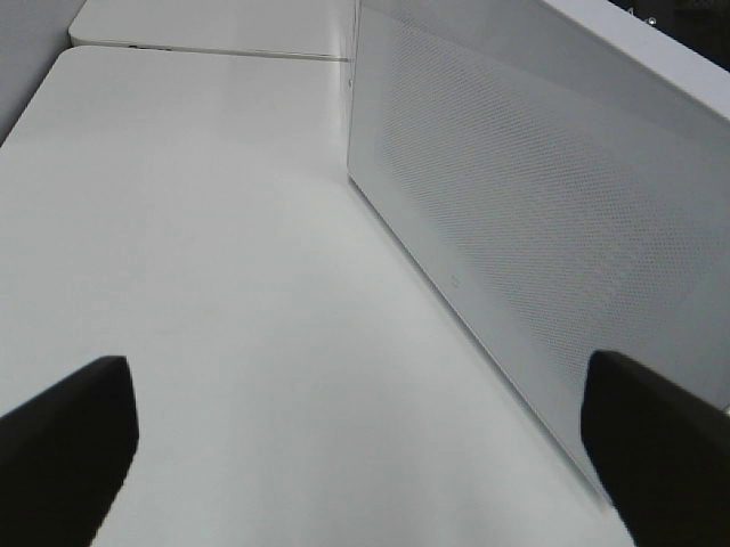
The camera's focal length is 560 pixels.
Is the surface at (558,457) nearer than 84 centimeters to the camera or not? yes
Measured from the camera, is the surface at (562,172) farther than the surface at (120,227)? no
how far away is the surface at (463,81) from the camera in this shot
Report lengths in centimetres. Tell me briefly. Estimated at 33.4 centimeters.
At what distance from the camera does the surface at (103,269) appear in centimetres? Tell me briefly. Roughly 45.3 centimeters.
Can you tell how far the surface at (137,486) is from the camera in centimetres? Tell me briefly. It's about 34.4 centimeters away.
Please compute the straight-line distance between the surface at (463,81) and the surface at (137,486). Report lengths in centimetres. Tell me briefly. Straight line: 31.2 centimeters.
